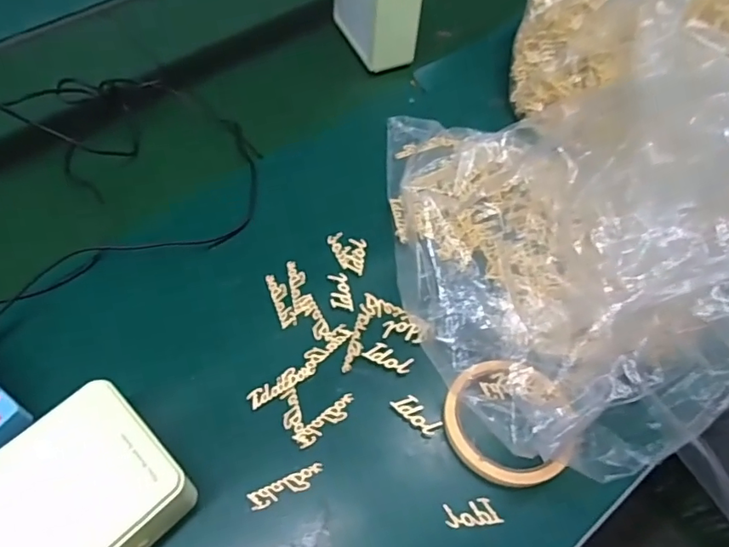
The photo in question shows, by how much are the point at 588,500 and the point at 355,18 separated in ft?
1.897

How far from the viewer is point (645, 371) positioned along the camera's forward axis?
34.2cm

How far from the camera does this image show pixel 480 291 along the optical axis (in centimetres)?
41.3

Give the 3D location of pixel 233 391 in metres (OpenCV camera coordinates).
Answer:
(-0.104, 0.094, 0.416)

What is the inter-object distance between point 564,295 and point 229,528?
31.8 centimetres

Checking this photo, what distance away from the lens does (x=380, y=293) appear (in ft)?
1.548

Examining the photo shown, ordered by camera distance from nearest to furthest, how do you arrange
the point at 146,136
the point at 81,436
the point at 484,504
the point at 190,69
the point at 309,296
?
the point at 81,436, the point at 484,504, the point at 309,296, the point at 146,136, the point at 190,69

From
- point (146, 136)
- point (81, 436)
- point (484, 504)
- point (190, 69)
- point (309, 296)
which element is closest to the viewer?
point (81, 436)

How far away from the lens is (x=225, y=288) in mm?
474

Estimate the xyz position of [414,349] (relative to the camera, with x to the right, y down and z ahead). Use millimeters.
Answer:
(40, 62, 440)

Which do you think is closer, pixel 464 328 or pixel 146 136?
pixel 464 328

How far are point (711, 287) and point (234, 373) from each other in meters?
0.330

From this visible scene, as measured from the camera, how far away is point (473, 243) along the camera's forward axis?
0.500 meters

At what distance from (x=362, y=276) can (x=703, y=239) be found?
25.3cm

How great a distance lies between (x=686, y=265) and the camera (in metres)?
0.335

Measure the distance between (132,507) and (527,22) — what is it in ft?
2.074

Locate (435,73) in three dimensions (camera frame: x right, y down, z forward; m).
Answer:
(0.082, -0.232, 0.643)

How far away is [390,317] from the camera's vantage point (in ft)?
1.497

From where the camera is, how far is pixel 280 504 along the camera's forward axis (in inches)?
14.66

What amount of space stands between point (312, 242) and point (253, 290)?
0.238ft

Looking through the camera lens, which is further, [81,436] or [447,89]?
[447,89]

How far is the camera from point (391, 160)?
56.5 centimetres

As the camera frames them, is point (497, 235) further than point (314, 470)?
Yes
